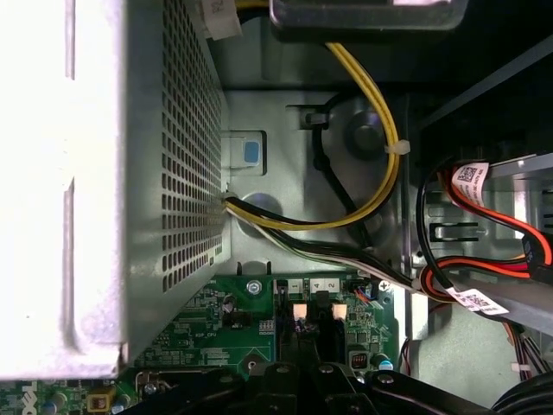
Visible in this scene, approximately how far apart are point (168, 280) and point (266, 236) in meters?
0.11

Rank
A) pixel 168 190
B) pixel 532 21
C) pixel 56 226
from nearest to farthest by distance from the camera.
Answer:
pixel 56 226 → pixel 168 190 → pixel 532 21

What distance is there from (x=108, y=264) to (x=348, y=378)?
8.6cm

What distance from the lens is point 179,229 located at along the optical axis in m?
0.08

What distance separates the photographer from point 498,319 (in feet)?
0.42

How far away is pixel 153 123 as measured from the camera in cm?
6.2

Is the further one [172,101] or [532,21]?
[532,21]

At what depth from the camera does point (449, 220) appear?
20.0 centimetres

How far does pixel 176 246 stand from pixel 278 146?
13.6 centimetres

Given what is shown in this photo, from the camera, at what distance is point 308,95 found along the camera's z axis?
0.674 ft

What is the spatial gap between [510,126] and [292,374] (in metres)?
0.12

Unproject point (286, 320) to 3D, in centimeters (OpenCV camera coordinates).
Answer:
(0.6, 5.9, 18.8)

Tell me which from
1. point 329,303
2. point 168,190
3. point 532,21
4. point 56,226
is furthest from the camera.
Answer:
point 329,303

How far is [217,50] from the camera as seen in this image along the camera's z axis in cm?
15.1

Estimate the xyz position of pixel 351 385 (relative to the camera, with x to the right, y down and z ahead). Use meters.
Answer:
(0.023, 0.052, 0.102)

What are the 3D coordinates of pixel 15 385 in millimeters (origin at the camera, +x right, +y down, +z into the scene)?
(-142, 95, 185)

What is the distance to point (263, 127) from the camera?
0.670 ft

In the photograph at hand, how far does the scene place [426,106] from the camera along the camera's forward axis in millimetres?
200

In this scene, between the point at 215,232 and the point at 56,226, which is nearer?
the point at 56,226

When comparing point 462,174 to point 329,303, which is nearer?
point 462,174

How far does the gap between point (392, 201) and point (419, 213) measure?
69mm

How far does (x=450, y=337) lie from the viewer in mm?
210

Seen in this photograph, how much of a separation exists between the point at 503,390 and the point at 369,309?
0.11 m
